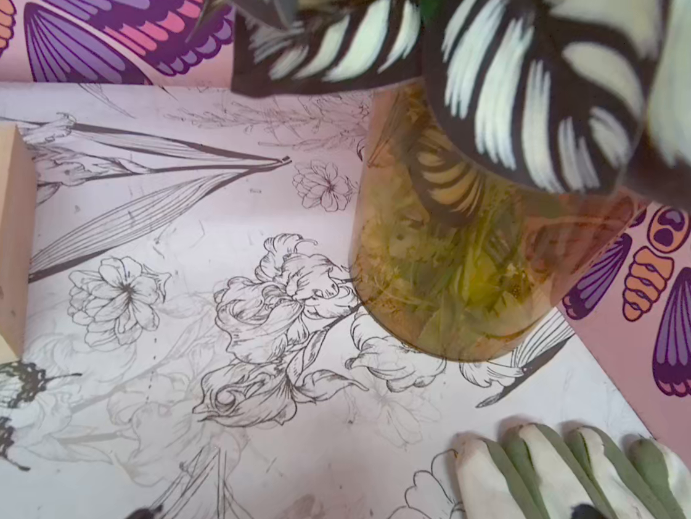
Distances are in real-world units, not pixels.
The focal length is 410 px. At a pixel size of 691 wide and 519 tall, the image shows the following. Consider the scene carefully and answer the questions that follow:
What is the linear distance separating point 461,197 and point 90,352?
0.682 ft

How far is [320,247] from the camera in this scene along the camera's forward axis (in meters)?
0.31

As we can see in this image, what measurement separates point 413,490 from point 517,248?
0.13 meters

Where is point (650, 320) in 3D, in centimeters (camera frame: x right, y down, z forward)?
(21.9, 4.1, 28.9)

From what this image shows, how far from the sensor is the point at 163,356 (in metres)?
0.23

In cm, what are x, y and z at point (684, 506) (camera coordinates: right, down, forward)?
(17.9, 12.2, 20.4)

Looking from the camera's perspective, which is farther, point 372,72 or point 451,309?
point 451,309

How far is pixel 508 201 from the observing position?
189mm

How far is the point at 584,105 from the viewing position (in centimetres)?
7.5

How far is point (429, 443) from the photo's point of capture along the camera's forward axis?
0.729 feet

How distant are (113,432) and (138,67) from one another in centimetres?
35.8

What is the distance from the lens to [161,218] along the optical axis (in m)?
0.30

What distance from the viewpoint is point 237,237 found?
30.4 cm

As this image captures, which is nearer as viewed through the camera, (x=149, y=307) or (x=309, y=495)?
(x=309, y=495)

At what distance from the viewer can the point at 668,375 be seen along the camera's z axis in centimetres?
27.7

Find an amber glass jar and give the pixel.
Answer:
[453, 265]

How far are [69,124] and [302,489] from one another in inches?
12.97

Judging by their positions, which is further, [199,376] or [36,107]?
[36,107]
